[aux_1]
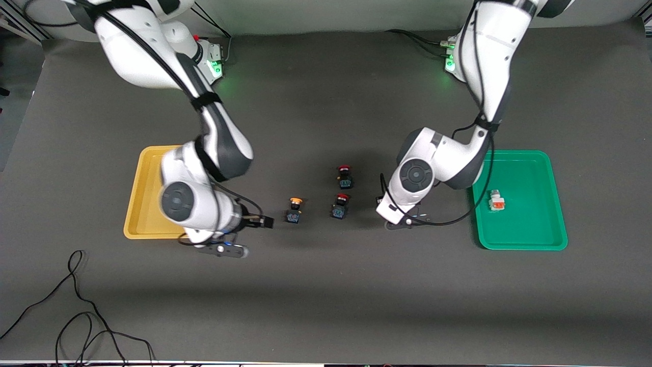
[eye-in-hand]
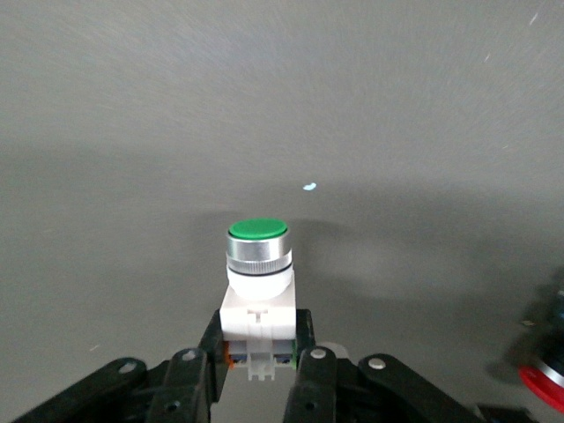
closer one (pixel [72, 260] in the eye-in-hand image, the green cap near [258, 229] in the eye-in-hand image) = The green cap near [258, 229] in the eye-in-hand image
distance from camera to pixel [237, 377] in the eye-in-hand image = 0.23m
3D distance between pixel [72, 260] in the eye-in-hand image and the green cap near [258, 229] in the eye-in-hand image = 0.14m
